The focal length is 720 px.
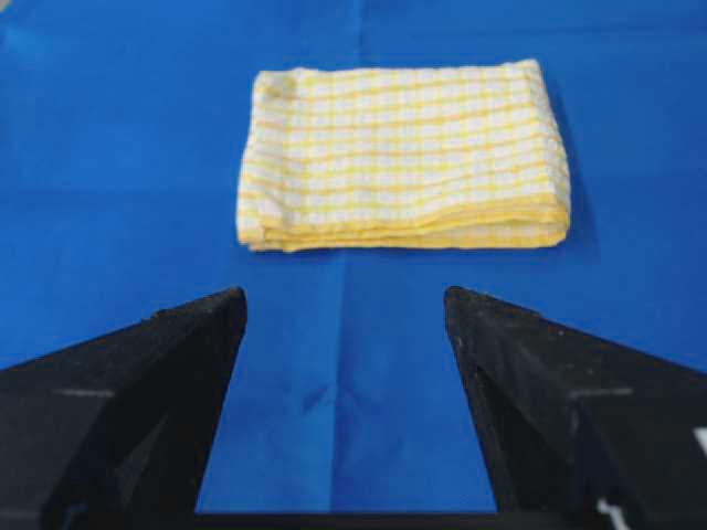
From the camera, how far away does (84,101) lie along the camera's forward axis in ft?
1.595

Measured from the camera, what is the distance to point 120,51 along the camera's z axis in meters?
0.518

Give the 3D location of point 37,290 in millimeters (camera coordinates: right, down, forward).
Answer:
(-168, 9, 386)

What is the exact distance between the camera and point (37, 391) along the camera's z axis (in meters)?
0.086

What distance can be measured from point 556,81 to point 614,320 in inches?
7.12

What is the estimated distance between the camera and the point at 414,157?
40.7 centimetres

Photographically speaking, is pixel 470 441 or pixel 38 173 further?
pixel 38 173

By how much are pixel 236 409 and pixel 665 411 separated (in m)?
0.268

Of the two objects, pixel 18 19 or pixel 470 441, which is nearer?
pixel 470 441

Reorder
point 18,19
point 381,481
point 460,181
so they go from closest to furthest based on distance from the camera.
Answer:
point 381,481 → point 460,181 → point 18,19

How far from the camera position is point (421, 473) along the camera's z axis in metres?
0.304

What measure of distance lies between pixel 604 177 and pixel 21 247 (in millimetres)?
329

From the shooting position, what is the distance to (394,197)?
390mm

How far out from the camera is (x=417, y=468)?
1.001ft

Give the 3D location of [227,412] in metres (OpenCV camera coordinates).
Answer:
(-0.056, 0.063, 0.330)

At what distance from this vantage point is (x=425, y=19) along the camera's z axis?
505 mm

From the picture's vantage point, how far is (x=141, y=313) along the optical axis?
37.0 cm

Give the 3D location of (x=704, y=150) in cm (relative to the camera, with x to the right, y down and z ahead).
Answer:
(19.8, -6.9, 39.9)

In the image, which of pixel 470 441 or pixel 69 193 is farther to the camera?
pixel 69 193

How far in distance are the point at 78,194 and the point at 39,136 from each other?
0.228 ft

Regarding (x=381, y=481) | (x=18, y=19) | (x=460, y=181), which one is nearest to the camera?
(x=381, y=481)

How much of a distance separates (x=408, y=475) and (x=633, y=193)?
0.199 metres

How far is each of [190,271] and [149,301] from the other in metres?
0.027
